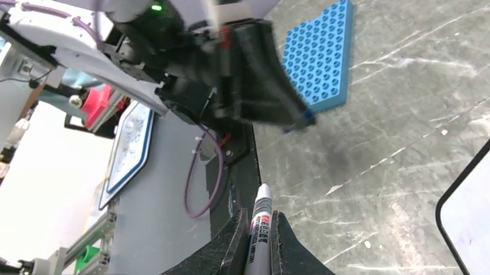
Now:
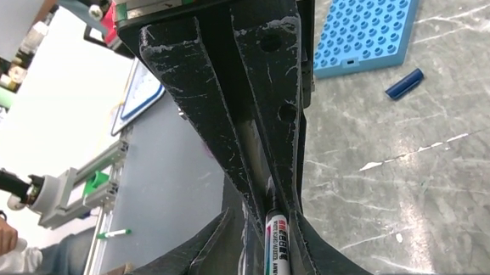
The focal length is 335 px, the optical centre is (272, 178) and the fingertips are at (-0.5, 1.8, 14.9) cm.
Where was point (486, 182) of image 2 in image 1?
[425, 182]
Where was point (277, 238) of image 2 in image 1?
[258, 227]
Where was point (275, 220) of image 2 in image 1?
[259, 216]
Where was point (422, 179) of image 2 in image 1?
[377, 191]
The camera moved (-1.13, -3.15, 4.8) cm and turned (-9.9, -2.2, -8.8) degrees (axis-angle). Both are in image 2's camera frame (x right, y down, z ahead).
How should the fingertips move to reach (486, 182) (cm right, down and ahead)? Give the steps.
Same point in image 1: (425, 182)
Lens distortion: small
With the camera's turn undone = (425, 182) rotated by (9.9, 2.2, 8.8) degrees = (444, 149)
Shift in x = 444 - 486 = -42 px
Pixels from centre = 444 - 272 = 172 px
Depth = (focal length * move right - pixels from centre * move ahead) / shift = (335 * (-1.13) - 172 * 4.8) / (-42) = (-378.55 - 825.6) / (-42) = -1204.15 / (-42) = 28.7 cm
Right of the camera ~ 18.6 cm
Down from the camera ~ 0.3 cm
Offset = (right, down, depth) - fingertips = (18.6, 0.3, 28.7) - (-0.5, 1.8, 14.9) = (19.1, -1.5, 13.8) cm
Between the fingers? no
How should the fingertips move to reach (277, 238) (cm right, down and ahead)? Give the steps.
Same point in image 1: (258, 227)
Lens distortion: small
With the camera's turn undone = (258, 227) rotated by (9.9, 2.2, 8.8) degrees = (268, 167)
Shift in y = 167 - 238 = -71 px
Pixels from centre = 167 - 178 = -11 px
Depth = (focal length * move down - pixels from centre * move ahead) / shift = (335 * (-3.15) - (-11) * 4.8) / (-71) = (-1055.25 - (-52.8)) / (-71) = -1002.45 / (-71) = 14.1 cm
Right of the camera = (x - centre x) * depth / focal length = (277 - 272) * 14.1 / 335 = 0.2 cm
Down from the camera = (y - centre y) * depth / focal length = (238 - 178) * 14.1 / 335 = 2.5 cm
Offset = (right, down, depth) - fingertips = (0.2, 2.5, 14.1) - (-0.5, 1.8, 14.9) = (0.7, 0.7, -0.8) cm
Between the fingers? yes
